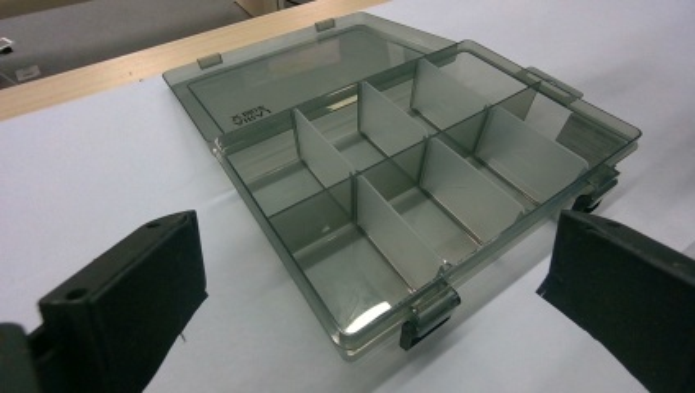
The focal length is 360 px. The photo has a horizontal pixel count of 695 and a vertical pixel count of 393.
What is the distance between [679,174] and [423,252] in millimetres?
205

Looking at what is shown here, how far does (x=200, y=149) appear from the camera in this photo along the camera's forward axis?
0.811 feet

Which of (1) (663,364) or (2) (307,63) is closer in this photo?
(1) (663,364)

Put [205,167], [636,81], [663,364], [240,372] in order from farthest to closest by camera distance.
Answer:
[636,81]
[205,167]
[240,372]
[663,364]

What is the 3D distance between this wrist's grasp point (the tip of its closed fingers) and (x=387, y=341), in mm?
78

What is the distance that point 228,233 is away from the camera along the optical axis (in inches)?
7.98

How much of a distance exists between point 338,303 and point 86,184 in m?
0.18

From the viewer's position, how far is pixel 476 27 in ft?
1.19

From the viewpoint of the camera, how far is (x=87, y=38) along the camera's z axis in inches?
68.94

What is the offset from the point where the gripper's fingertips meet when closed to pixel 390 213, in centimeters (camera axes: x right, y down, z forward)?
(1.0, 0.0, 4.6)

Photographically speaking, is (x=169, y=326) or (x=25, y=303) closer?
(x=169, y=326)

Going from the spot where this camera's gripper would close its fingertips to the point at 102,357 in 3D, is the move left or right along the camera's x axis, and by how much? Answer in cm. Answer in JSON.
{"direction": "left", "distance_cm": 4.9}

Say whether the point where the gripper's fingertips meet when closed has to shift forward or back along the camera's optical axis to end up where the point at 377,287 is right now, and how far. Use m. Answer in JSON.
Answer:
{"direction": "forward", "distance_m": 0.066}

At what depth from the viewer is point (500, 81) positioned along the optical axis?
24.4cm

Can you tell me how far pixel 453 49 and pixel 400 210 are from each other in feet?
0.43

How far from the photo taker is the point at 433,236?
19.8 centimetres

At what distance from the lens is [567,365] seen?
0.512 feet

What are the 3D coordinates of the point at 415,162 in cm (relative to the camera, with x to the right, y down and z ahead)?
(3.8, -1.9, 19.8)

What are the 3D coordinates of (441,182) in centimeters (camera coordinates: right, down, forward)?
(5.3, -0.8, 20.1)

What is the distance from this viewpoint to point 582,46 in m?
0.34

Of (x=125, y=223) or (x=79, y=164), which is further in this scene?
(x=79, y=164)

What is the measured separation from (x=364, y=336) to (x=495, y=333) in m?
0.07

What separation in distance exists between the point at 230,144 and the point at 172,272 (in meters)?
0.14

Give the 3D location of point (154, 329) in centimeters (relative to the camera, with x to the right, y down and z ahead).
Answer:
(-3.8, 2.6, 6.9)

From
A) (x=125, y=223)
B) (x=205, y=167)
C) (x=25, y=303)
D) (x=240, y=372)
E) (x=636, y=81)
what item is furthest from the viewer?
(x=636, y=81)

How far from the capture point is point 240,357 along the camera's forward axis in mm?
159

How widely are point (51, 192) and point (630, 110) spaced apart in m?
0.41
